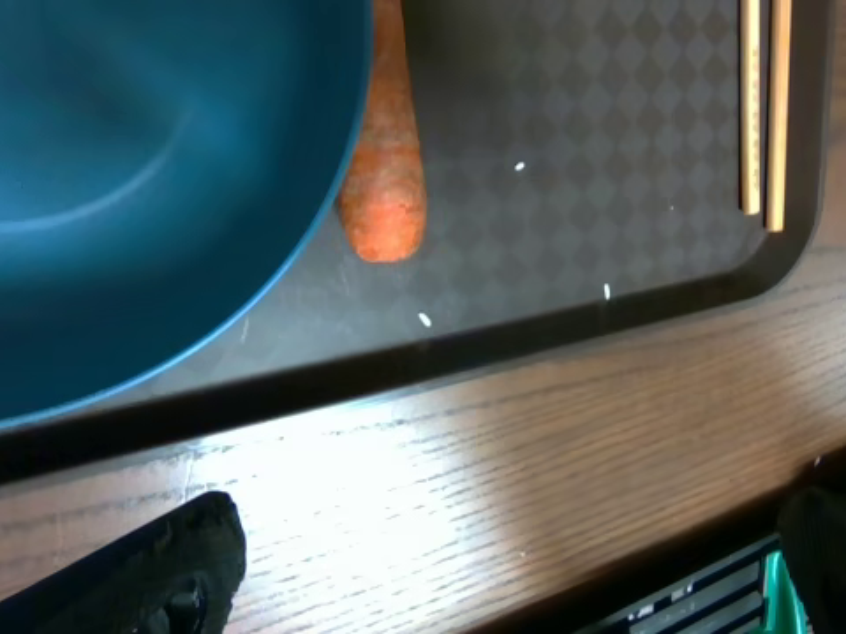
1. Estimate the distance from the fingertips to the carrot. Use a full sentence.
From the fingertips, the distance to the carrot comes to 11.5 centimetres.
2. How far are the pincers' tips from the large dark blue bowl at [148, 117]? Reply in plain English.
Distance from the fingertips to the large dark blue bowl: 15.9 centimetres.
